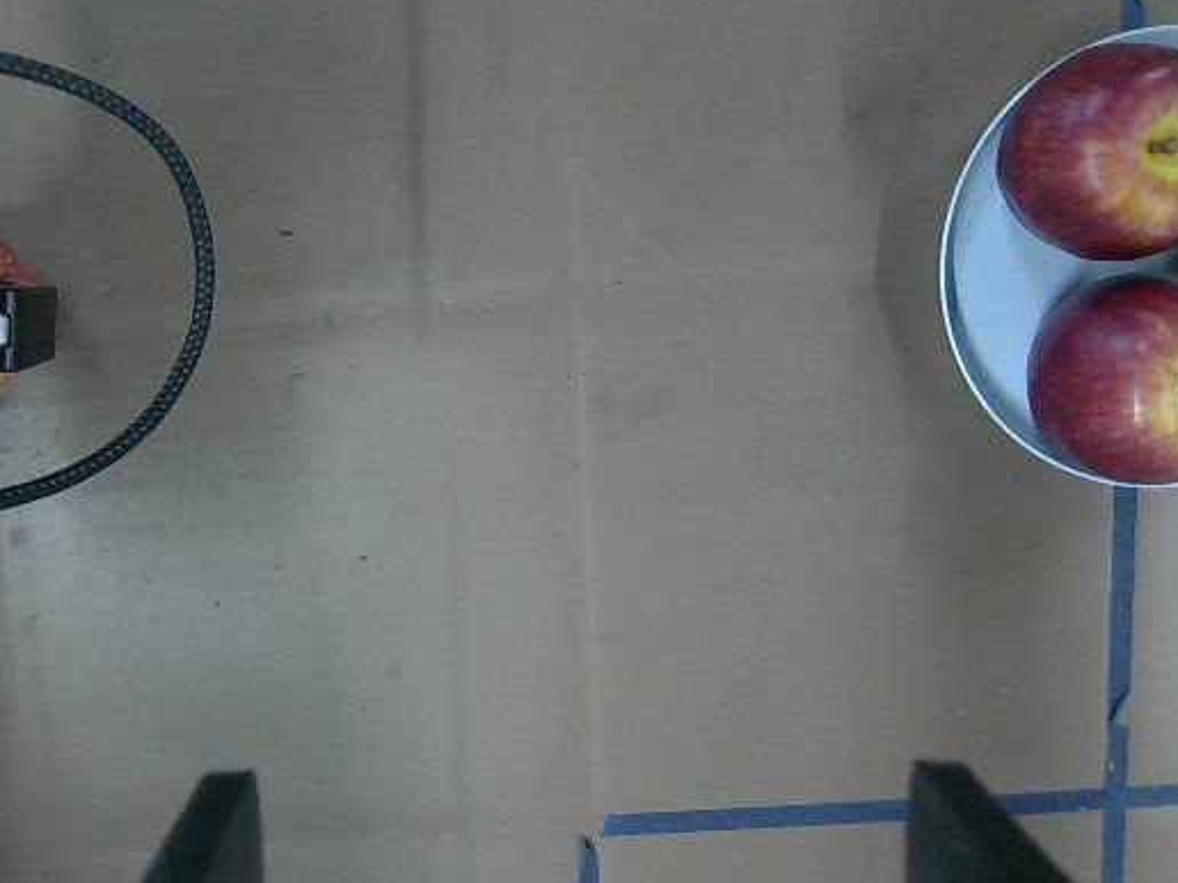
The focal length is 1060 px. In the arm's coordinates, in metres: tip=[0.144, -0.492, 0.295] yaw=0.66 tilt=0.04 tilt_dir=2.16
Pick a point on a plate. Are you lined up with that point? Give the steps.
Plate: at (1005, 277)
Spot straight below the gripper: (531, 506)
Offset right in the image ~ 0.193 m
Offset up in the image ~ 0.092 m
Image right, in the arm's axes = (cos(yaw), sin(yaw)) = (cos(0.66), sin(0.66)) = (0.790, 0.613)
Image up, in the arm's axes = (-sin(yaw), cos(yaw)) = (-0.613, 0.790)
Move = offset right * image right + offset up * image up = 0.193 * (0.790, 0.613) + 0.092 * (-0.613, 0.790) = (0.096, 0.191) m
New position = tip + move = (0.144, -0.492) + (0.096, 0.191) = (0.240, -0.301) m
Distance to move = sqrt(0.096**2 + 0.191**2) = 0.214 m
Lined up (within 0.02 m)? 0.214 >= 0.02, so no
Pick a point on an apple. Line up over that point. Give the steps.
Apple: at (1112, 152)
Spot straight below the gripper: (531, 506)
Offset right in the image ~ 0.198 m
Offset up in the image ~ 0.130 m
Image right, in the arm's axes = (cos(yaw), sin(yaw)) = (cos(0.66), sin(0.66)) = (0.790, 0.613)
Image up, in the arm's axes = (-sin(yaw), cos(yaw)) = (-0.613, 0.790)
Move = offset right * image right + offset up * image up = 0.198 * (0.790, 0.613) + 0.130 * (-0.613, 0.790) = (0.077, 0.224) m
New position = tip + move = (0.144, -0.492) + (0.077, 0.224) = (0.221, -0.268) m
Distance to move = sqrt(0.077**2 + 0.224**2) = 0.237 m
Lined up to begin with (within 0.02 m)? 0.237 >= 0.02, so no
